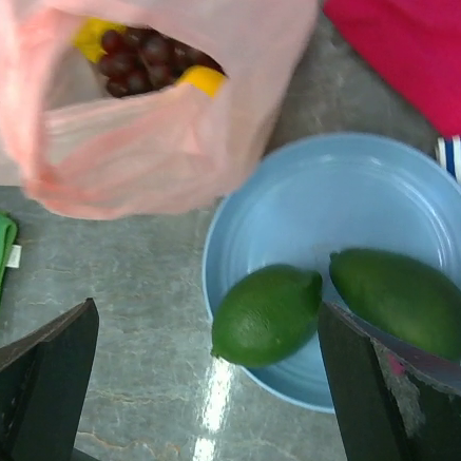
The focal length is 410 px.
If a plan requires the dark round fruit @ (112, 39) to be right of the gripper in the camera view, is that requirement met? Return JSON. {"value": "no"}
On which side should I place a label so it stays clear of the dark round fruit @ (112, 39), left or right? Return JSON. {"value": "right"}
